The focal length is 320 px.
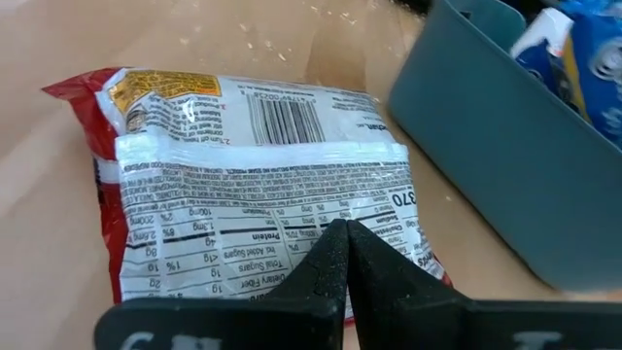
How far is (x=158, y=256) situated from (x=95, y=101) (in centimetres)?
6.2

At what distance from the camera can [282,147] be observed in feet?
0.403

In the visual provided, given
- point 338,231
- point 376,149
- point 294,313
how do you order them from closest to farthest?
point 294,313 → point 338,231 → point 376,149

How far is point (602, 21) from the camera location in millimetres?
136

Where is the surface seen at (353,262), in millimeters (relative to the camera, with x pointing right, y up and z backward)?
(11, -23, -85)

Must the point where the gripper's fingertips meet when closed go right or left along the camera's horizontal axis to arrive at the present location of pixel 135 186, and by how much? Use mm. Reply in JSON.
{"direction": "left", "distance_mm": 65}

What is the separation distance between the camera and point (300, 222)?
114 millimetres

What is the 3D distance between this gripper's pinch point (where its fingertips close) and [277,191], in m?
0.028

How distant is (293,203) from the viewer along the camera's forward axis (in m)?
0.116

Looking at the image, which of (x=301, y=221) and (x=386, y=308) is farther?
(x=301, y=221)

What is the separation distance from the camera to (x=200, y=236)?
96 mm

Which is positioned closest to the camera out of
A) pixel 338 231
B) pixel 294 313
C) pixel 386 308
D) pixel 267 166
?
pixel 294 313

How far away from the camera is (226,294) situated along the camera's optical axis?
0.094 m

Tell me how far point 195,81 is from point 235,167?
0.135 ft

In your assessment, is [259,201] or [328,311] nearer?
[328,311]

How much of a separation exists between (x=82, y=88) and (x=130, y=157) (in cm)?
3.8

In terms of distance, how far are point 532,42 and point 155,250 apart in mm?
190

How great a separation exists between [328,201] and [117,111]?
82 mm

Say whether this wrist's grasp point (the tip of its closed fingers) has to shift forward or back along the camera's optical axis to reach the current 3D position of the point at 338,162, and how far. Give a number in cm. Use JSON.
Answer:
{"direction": "forward", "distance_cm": 2.0}

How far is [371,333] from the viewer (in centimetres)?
7.2

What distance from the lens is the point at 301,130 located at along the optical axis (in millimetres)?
130

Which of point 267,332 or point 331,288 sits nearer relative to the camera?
point 267,332

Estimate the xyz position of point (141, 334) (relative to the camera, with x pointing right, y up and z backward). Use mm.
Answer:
(-20, -18, -36)

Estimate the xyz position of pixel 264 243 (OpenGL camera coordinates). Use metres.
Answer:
(-0.016, -0.021, -0.103)

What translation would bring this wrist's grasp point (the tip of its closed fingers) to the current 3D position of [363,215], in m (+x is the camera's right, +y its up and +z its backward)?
(0.010, 0.004, -0.015)

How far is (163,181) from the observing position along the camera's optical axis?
0.098 m
